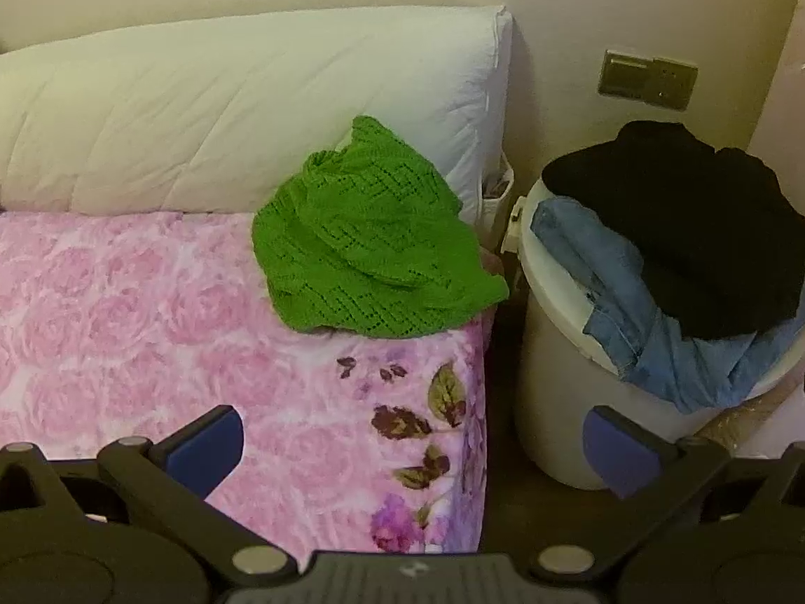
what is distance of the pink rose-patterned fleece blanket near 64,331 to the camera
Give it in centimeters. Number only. 64.4
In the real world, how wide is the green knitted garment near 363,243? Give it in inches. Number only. 10.5
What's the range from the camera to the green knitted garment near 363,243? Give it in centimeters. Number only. 61.4
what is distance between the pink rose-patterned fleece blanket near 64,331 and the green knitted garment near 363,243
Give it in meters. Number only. 0.471
